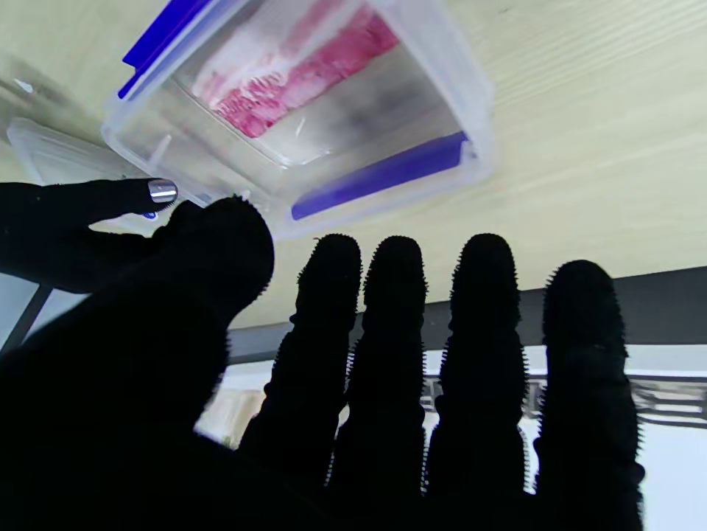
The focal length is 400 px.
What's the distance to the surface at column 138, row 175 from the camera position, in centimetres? In this image, the depth of the surface at column 138, row 175 is roughly 37.6 centimetres.
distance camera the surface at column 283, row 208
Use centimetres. In this image, the depth of the surface at column 283, row 208 is roughly 37.3 centimetres.
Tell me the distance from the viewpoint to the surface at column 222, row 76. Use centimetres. From the lens, the surface at column 222, row 76 is about 25.8 centimetres away.
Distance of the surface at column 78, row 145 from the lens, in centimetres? The camera sees the surface at column 78, row 145 at a depth of 35.5 centimetres.
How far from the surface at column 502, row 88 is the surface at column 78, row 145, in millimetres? distance from the surface at column 78, row 145 to the surface at column 502, row 88 is roughly 357 millimetres
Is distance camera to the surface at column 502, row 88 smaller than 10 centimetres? no
